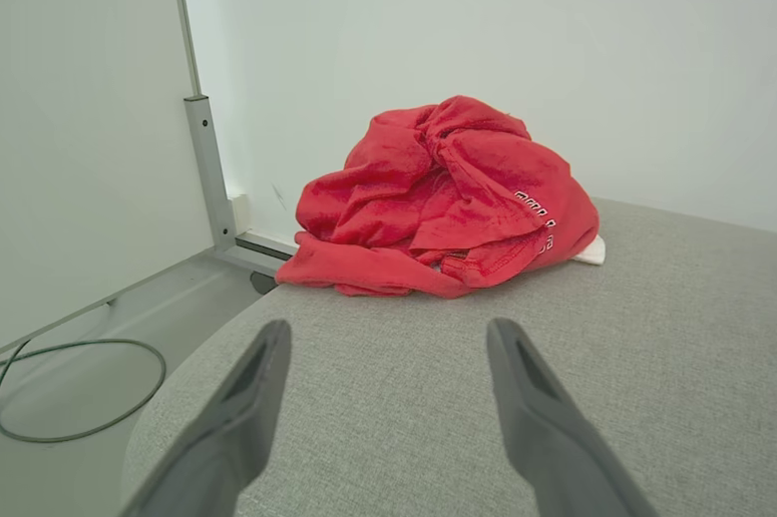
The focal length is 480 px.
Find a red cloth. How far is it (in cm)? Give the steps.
Location: (451, 210)
Edges: (306, 229), (569, 171)
Span in pixels = √((569 - 306)² + (229 - 171)²) = 269 px
Real span ≈ 21.5 cm
Distance from the camera = focal length × real span / span in pixels = 480 × 21.5 / 269 = 38.4 cm
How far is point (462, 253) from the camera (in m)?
0.359
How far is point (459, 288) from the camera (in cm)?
34.5
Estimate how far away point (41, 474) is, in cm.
64.5
